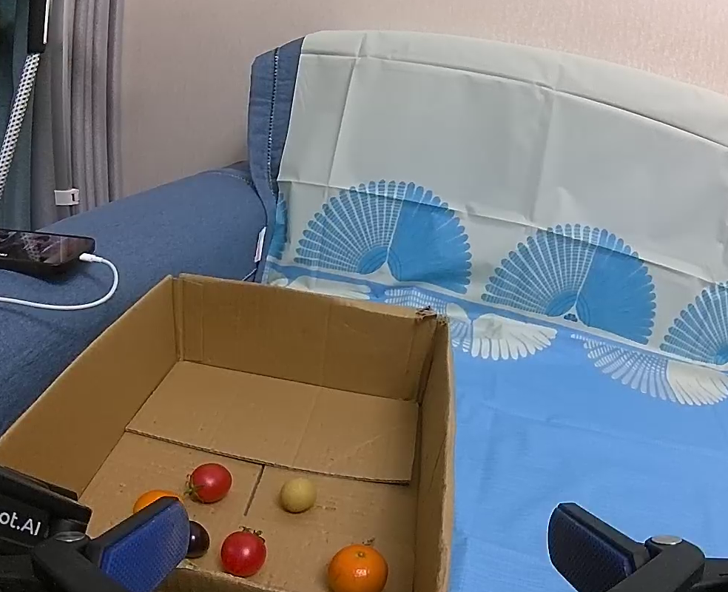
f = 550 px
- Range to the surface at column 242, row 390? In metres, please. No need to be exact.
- Roughly 0.55 m from the viewpoint.
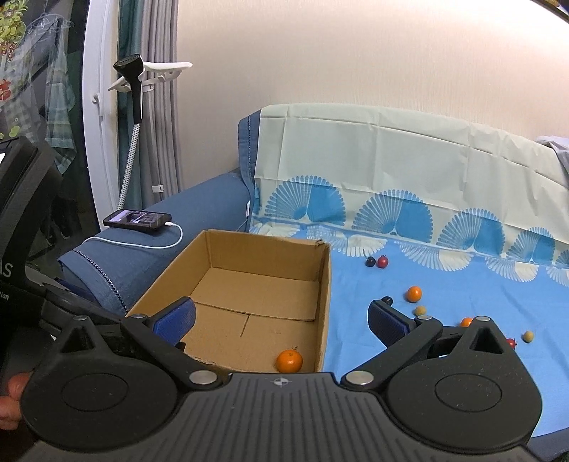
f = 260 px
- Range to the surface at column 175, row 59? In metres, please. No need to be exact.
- Roughly 0.99 m from the viewpoint.
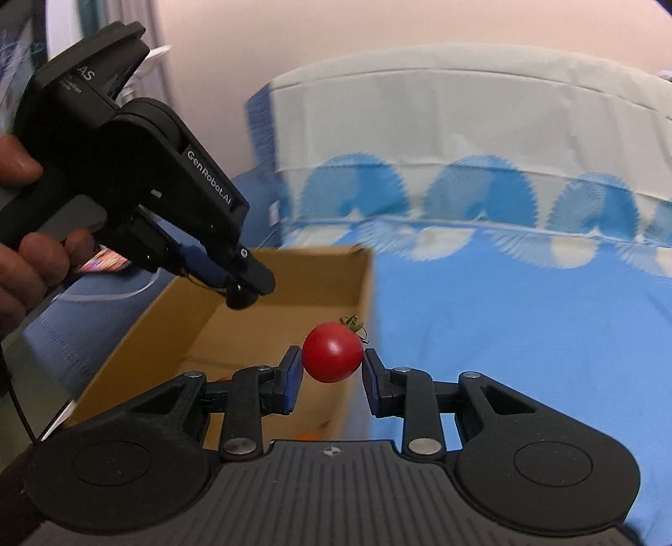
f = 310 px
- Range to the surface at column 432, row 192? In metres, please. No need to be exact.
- Roughly 0.66 m from the viewpoint.
